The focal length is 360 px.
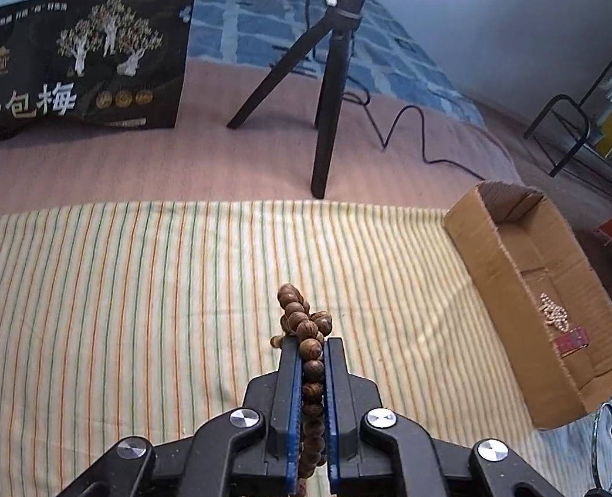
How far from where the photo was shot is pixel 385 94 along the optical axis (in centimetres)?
58.2

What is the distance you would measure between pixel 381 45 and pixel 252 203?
713mm

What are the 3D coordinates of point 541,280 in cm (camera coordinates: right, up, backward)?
(29.6, -3.8, -38.6)

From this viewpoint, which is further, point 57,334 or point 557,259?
point 557,259

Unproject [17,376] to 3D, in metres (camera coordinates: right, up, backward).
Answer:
(-0.184, -0.080, -0.165)

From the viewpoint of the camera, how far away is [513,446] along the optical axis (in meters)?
0.247

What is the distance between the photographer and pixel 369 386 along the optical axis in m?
0.093

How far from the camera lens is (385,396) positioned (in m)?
0.245

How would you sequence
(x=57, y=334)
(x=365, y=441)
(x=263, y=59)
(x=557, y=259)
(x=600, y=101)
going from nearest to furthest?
(x=365, y=441), (x=57, y=334), (x=557, y=259), (x=263, y=59), (x=600, y=101)

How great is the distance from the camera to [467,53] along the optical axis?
5.054 ft

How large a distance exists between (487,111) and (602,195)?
1.089 meters

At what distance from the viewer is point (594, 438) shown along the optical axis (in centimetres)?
27.5

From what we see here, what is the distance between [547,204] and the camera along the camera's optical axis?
1.306 ft

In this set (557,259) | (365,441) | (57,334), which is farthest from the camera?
(557,259)

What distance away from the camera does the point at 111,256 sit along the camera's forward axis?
238 mm

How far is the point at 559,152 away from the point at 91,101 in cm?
234.5

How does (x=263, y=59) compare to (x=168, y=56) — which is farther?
(x=263, y=59)

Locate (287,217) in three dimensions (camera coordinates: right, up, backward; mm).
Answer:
(-16, 27, -315)

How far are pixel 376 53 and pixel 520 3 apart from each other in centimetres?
131.9

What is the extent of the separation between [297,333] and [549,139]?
244.8 cm

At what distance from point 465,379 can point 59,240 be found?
0.345 meters

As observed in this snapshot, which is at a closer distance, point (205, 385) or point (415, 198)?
point (205, 385)

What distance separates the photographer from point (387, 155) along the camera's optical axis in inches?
17.14
